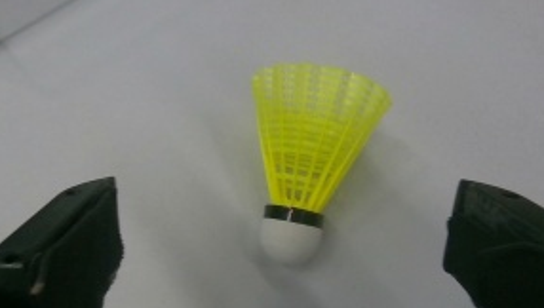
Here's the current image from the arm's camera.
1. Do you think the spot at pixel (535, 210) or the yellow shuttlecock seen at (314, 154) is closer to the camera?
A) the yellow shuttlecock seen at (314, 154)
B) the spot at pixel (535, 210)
B
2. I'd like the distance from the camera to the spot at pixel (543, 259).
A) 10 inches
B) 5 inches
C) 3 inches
C
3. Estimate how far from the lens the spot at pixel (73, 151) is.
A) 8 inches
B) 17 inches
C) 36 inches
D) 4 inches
A
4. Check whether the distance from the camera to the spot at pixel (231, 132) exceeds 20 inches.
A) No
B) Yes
A
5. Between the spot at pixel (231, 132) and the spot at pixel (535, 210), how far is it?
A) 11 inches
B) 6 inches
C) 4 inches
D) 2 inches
B
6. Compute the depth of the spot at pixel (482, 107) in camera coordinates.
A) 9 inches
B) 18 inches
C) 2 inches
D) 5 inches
A
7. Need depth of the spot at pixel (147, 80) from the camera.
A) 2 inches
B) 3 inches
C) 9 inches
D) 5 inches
C
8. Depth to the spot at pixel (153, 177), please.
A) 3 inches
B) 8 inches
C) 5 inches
B
